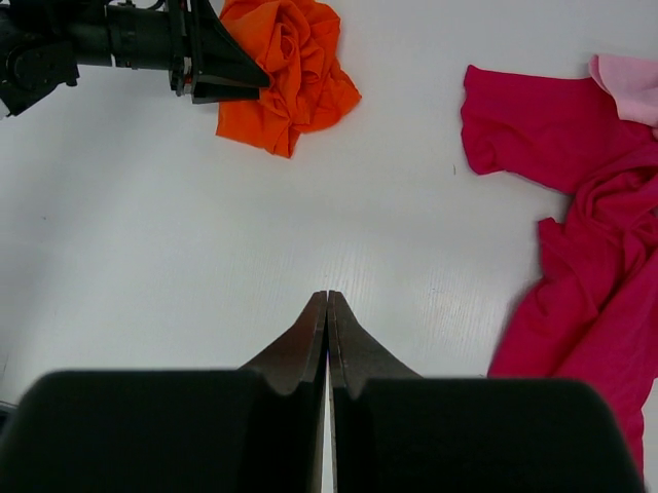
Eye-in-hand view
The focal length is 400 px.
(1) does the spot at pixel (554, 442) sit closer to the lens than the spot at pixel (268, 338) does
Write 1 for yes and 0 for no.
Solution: 1
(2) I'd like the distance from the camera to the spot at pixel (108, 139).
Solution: 55.6 centimeters
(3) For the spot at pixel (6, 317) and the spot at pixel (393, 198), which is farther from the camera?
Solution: the spot at pixel (6, 317)
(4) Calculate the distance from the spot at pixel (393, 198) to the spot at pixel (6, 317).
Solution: 56.5 centimeters
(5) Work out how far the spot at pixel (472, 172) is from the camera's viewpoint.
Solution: 47.8 centimeters
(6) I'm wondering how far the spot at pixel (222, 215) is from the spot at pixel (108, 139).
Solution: 20.5 centimeters
